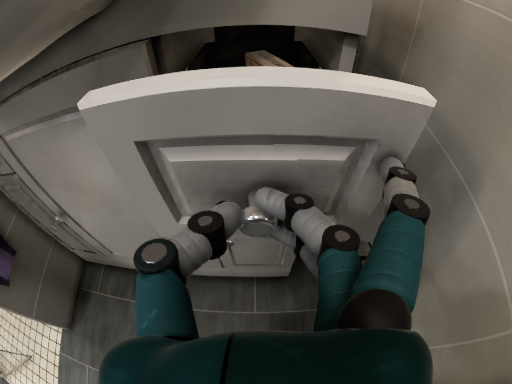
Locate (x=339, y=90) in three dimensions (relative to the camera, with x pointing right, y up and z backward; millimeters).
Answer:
(37, 45, -88)

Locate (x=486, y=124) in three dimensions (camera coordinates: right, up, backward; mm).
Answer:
(255, 75, -143)

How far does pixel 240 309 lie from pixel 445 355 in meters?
0.597

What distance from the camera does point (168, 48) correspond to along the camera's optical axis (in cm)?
19.1

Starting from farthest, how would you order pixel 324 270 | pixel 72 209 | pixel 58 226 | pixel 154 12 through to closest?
pixel 58 226 > pixel 72 209 > pixel 154 12 > pixel 324 270

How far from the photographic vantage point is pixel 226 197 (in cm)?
15.3

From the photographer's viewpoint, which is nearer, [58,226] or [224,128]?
[224,128]

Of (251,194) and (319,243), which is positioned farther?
(251,194)

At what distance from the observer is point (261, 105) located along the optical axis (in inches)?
3.79

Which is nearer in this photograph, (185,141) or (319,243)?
(319,243)

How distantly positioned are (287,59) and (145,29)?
26.1 centimetres

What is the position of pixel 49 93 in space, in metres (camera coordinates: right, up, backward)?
(-0.258, 0.123, -0.173)

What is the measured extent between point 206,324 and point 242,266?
243mm

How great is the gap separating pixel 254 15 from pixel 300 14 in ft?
0.127

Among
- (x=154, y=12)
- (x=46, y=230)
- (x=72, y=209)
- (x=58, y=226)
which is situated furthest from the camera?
(x=46, y=230)

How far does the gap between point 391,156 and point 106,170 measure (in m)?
0.359

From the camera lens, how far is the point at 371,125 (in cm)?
10.2

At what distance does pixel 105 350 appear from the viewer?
1.701 ft

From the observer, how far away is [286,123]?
0.342 ft

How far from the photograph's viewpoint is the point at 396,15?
25.5 cm

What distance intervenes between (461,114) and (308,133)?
0.249m

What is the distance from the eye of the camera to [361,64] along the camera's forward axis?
0.437 m

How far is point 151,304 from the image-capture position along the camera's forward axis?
7.1cm
